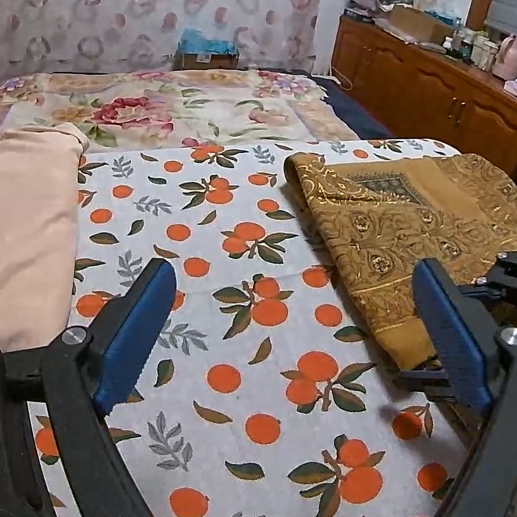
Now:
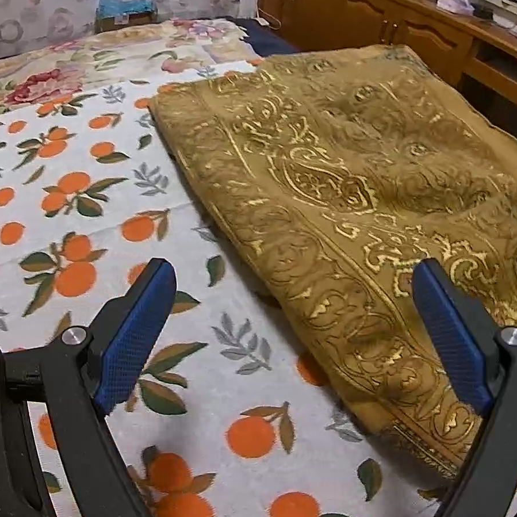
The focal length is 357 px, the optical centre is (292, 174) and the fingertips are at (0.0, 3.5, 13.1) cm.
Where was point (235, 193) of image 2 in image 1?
[375, 263]
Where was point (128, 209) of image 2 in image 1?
[304, 261]
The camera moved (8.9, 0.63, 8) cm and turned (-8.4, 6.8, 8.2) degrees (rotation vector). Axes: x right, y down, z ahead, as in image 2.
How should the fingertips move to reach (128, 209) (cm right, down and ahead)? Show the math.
Same point in image 1: (304, 261)
Lens distortion: too large to triangulate
Depth: about 21.3 cm
Right of the camera: about -10.6 cm
Down from the camera: about 2.3 cm
From the fingertips = (right, down, depth) - fingertips = (-10.6, 2.3, 21.3) - (0.0, 3.5, 13.1) = (-10.6, -1.2, 8.2) cm
Between the fingers? no
